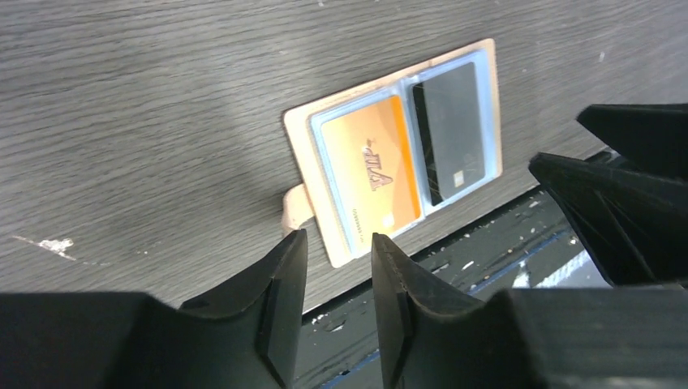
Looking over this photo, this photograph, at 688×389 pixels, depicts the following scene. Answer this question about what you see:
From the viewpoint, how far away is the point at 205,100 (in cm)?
16.3

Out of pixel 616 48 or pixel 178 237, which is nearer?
pixel 178 237

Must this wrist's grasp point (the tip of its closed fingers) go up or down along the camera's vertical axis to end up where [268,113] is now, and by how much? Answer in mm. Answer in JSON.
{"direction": "up", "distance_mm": 60}

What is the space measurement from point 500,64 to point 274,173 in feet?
0.602

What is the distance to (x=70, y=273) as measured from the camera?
6.11 inches

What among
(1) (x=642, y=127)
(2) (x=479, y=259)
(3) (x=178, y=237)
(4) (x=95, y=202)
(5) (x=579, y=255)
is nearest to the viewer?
(4) (x=95, y=202)

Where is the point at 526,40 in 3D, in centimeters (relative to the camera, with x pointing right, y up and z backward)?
(13.6, 11.6, -26.0)

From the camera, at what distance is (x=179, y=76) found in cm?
15.5

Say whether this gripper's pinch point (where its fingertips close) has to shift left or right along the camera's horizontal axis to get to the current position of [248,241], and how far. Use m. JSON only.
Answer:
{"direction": "left", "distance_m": 0.049}

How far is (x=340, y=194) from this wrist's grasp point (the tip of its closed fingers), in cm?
6.3

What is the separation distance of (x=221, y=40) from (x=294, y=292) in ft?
0.391

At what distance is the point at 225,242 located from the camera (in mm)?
187

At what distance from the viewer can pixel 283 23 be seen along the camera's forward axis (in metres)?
0.171

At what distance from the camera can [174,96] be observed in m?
0.156

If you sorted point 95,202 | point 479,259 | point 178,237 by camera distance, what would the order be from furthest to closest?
point 479,259 > point 178,237 > point 95,202

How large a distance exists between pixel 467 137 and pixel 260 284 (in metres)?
0.199

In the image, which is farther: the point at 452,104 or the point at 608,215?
the point at 452,104

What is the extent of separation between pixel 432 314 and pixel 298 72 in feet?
0.509

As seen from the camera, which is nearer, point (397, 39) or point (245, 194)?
point (245, 194)

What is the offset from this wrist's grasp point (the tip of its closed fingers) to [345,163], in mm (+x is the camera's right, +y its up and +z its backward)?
(4, 37, -55)

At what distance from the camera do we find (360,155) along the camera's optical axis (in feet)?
0.679

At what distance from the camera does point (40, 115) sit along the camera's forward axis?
135 millimetres

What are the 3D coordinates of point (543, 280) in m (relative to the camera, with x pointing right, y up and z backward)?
(0.213, -0.091, -0.370)

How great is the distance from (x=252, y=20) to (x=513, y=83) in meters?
0.200

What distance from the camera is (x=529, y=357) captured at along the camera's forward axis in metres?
0.033

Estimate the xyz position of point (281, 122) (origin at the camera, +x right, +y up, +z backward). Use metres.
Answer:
(-0.033, 0.038, -0.184)

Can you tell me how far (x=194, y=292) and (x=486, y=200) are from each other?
0.228 m
